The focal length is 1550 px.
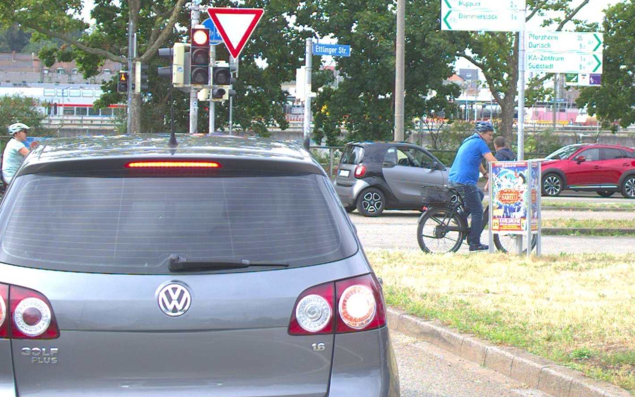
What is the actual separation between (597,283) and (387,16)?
3025 centimetres

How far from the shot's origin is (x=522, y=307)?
12.8m

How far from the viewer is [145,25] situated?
4302cm

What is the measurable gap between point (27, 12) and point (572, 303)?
31.5m

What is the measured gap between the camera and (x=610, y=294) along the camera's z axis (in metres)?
14.5

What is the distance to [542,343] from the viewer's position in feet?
34.9

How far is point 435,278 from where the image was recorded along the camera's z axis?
15805 mm

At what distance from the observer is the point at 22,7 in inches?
1685

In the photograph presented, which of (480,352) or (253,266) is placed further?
(480,352)

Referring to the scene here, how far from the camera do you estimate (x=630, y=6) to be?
2088 inches

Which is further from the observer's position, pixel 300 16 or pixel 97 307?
pixel 300 16

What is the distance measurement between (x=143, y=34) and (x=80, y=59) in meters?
3.05

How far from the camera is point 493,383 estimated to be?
32.5ft

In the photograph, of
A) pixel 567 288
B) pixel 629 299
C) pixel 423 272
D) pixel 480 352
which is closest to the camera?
pixel 480 352

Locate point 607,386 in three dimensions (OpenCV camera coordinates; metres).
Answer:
(1.66, 1.07, 8.84)

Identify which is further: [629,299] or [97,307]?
[629,299]

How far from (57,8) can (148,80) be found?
11.6 feet

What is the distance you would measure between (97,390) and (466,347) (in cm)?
609

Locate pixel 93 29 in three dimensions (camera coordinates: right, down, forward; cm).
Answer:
(-648, -486, 4486)

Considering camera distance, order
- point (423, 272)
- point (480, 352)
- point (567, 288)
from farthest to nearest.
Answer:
point (423, 272)
point (567, 288)
point (480, 352)

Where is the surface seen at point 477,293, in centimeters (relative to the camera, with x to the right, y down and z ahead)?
(149, 88, 1438)

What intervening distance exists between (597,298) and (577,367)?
14.2ft

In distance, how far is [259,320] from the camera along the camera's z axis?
17.7 feet
